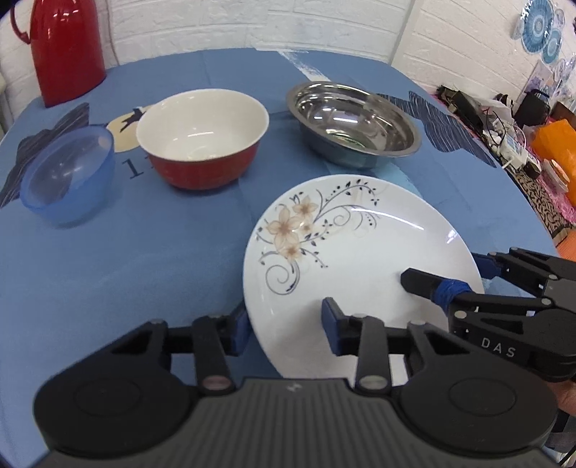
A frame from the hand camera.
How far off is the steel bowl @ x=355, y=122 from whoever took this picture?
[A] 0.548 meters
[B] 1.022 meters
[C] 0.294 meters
C
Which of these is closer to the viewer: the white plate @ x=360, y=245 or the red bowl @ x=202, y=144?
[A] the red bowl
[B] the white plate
B
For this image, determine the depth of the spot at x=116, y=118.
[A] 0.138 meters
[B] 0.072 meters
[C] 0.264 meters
C
